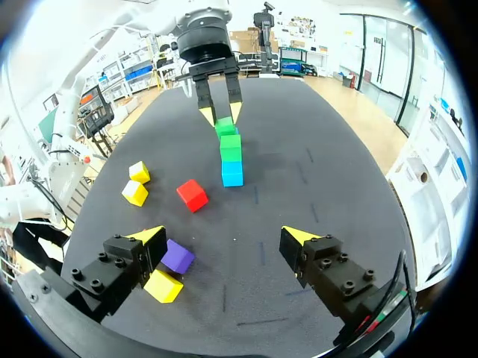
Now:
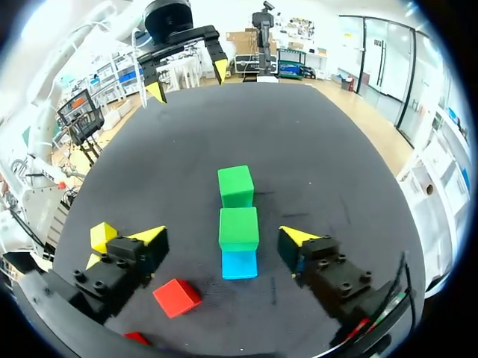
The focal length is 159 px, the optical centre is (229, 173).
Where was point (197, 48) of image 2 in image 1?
hidden
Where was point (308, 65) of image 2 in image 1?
[310, 62]
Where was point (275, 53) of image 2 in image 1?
[277, 51]
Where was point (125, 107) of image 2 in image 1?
[133, 103]
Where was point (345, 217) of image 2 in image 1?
[309, 158]
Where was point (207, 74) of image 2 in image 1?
hidden
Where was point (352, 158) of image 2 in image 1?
[321, 127]
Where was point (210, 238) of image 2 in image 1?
[216, 166]
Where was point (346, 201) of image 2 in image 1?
[311, 150]
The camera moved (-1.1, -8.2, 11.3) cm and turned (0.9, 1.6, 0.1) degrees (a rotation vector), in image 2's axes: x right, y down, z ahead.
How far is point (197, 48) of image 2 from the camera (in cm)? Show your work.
Match in image 1: hidden, so can't triangulate
Estimated depth ≈ 265.8 cm
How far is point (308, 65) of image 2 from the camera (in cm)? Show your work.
Match in image 1: (310, 62)
Lens distortion: too large to triangulate
Estimated depth ≈ 304.1 cm
